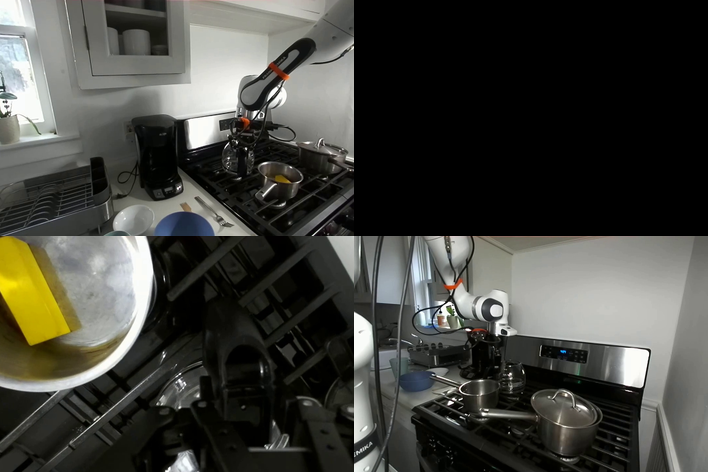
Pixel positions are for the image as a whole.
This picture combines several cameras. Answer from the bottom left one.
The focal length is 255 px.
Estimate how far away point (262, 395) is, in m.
0.155
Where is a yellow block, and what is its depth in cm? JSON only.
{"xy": [21, 288], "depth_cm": 20.6}
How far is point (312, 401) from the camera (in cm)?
12.7
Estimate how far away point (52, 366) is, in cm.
20.5
